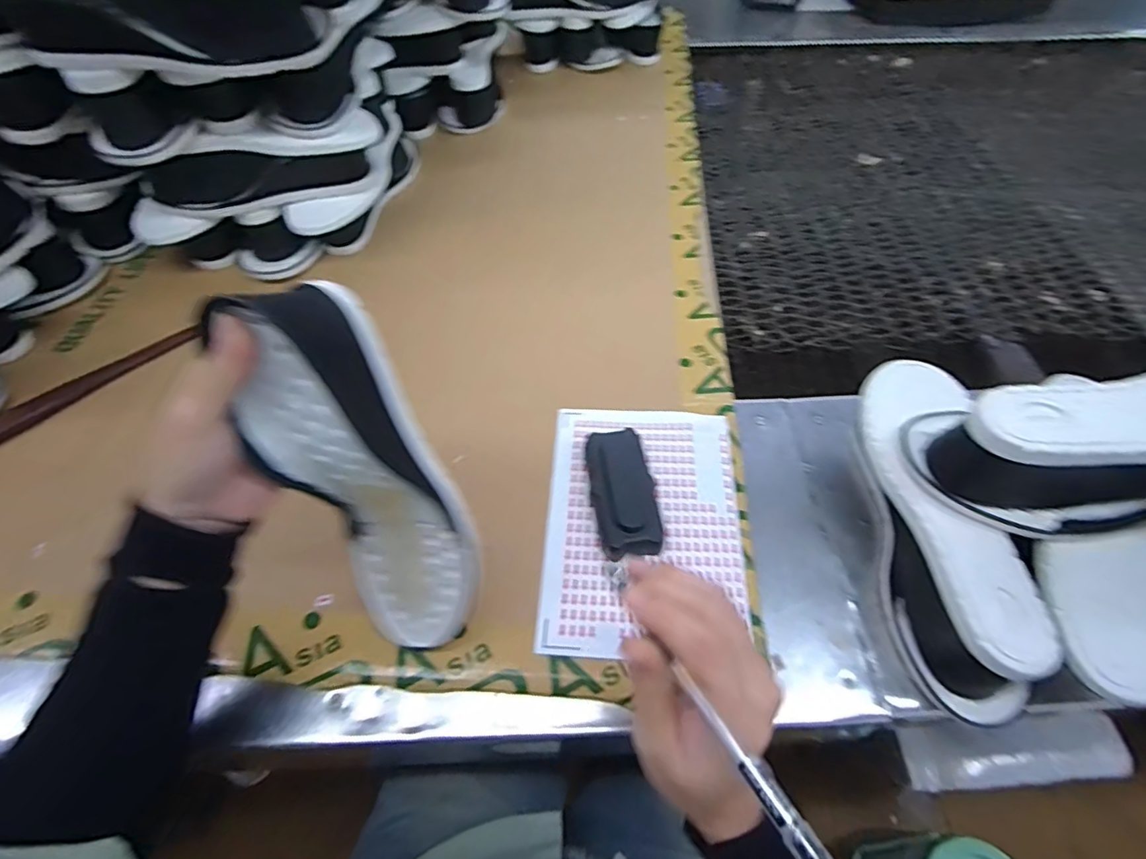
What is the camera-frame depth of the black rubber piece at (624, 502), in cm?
42.1
